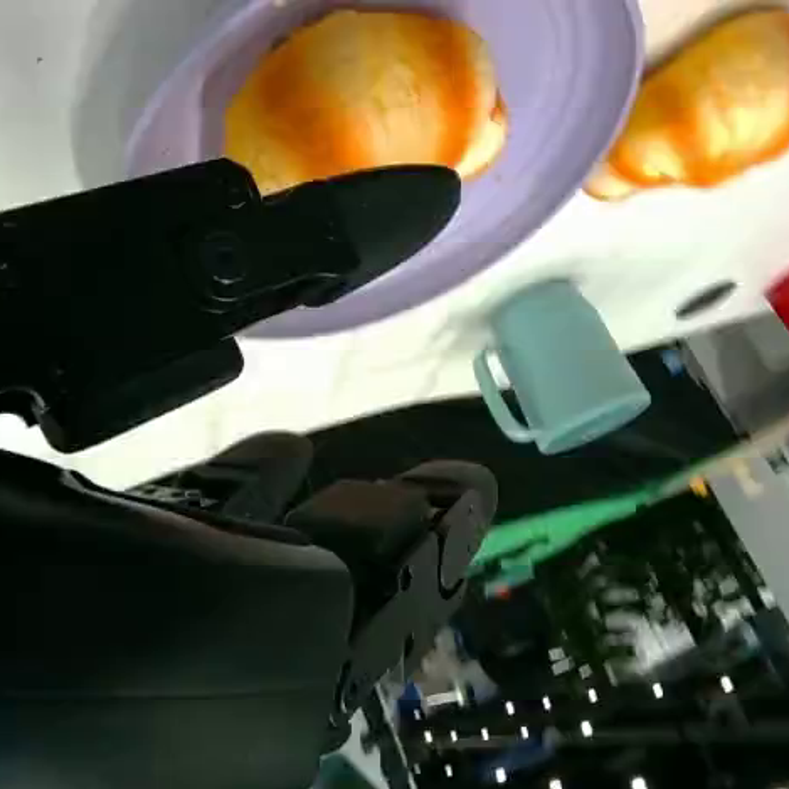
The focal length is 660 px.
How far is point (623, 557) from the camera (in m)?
3.729
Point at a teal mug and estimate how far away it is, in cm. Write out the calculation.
Location: (577, 387)
Endpoints: (489, 410), (610, 333)
Size in pixels = sqrt((610 - 489)^2 + (410 - 333)^2) = 143 px
Real size: about 9.3 cm
Distance = focal length * real size / size in pixels = 660 * 9.3 / 143 = 42.9 cm
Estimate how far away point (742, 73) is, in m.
0.254
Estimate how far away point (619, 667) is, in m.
3.716
